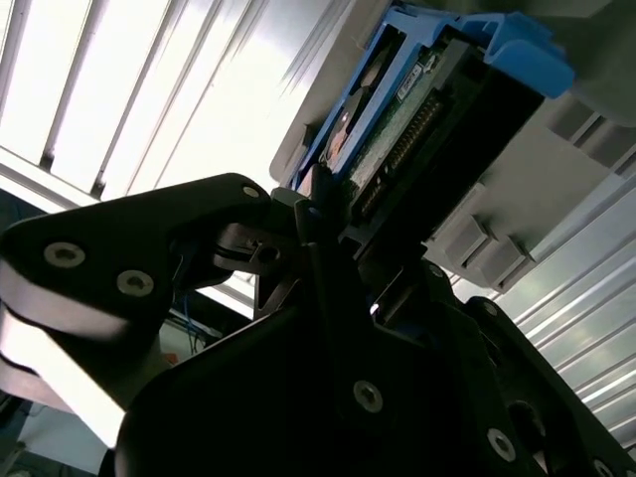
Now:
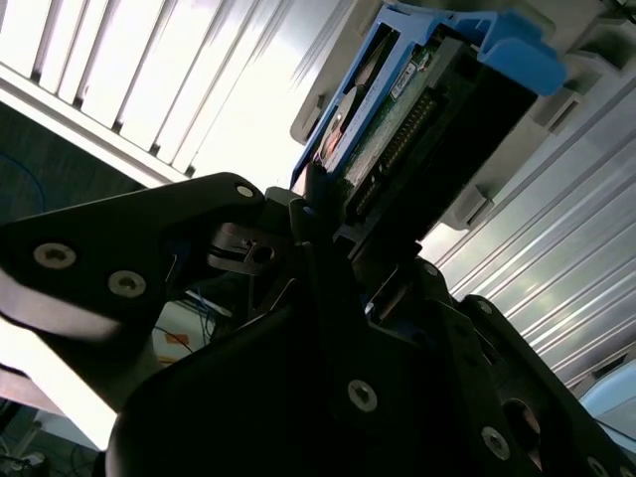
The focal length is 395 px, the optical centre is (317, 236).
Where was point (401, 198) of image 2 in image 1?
moved
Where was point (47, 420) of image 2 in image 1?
[32, 440]
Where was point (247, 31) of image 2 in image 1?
[214, 30]
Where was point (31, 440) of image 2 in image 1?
[15, 460]
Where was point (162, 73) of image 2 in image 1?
[103, 86]
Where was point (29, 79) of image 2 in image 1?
out of view
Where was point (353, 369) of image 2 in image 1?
on the gripper
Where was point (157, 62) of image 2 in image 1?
[95, 72]
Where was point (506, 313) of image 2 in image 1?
hidden
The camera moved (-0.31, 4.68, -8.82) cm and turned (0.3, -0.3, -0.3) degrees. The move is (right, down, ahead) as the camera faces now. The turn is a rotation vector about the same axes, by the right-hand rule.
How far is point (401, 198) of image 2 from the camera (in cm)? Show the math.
Same point in image 1: it moved, so can't triangulate
Depth by eye ≈ 11.8 cm
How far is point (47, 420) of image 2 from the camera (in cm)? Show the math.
Same point in image 1: (32, 440)
Lens distortion: small
With the camera's turn undone = (32, 440) rotated by (-0.3, 0.3, 0.3) degrees = (33, 440)
Disparity in y = 440 - 420 = 20 px
Pixels from centre = 440 - 236 = 204 px
Depth = (focal length · move down - pixels from centre · move ahead) / disparity = (395 · 4.68 - 204 · (-8.82)) / 20 = (1848.6 - (-1799.28)) / 20 = 3647.88 / 20 = 182.4 cm
